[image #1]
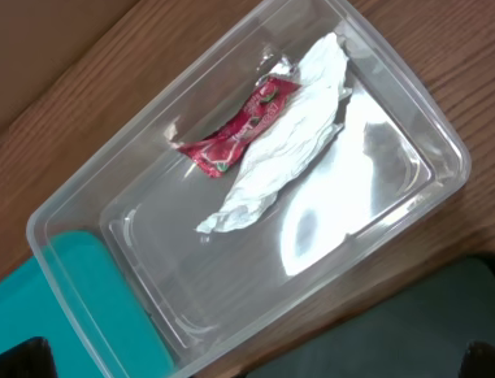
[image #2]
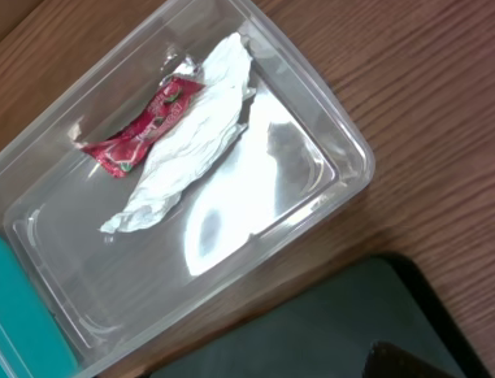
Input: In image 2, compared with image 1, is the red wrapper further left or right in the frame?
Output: Left
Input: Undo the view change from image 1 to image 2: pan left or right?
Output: Left
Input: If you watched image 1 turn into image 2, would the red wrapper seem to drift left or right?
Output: Left
